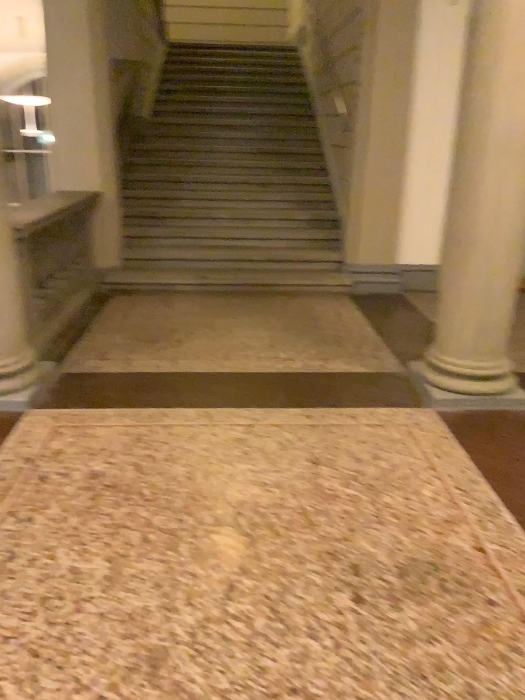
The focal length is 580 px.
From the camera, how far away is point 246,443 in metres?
2.77

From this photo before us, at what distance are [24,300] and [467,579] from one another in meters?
3.28

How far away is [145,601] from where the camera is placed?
1.82m

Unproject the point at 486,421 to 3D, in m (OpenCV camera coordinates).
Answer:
(1.17, 0.41, 3.02)

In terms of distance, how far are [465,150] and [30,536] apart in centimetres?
266

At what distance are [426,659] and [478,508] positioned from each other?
812 millimetres

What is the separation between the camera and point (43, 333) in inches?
148

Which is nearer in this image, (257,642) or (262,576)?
(257,642)

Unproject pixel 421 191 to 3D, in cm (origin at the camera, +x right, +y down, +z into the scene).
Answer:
(86, -81, 314)

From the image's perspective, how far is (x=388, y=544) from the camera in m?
2.11

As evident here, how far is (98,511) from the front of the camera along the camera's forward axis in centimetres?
224

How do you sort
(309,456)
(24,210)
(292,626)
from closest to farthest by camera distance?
(292,626), (309,456), (24,210)

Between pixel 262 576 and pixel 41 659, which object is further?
pixel 262 576

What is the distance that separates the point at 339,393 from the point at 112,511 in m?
1.51

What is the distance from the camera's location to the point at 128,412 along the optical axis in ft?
9.91

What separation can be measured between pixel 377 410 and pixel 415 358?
760 millimetres

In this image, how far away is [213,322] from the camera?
177 inches

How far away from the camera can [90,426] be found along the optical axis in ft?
9.41

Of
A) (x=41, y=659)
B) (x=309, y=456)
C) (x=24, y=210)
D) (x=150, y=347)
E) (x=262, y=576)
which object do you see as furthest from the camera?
(x=24, y=210)

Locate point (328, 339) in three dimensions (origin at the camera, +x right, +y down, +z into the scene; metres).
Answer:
(0.47, -0.02, 4.14)

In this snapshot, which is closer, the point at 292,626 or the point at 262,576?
the point at 292,626

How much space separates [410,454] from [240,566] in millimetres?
1081

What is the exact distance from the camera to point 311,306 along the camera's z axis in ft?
16.1
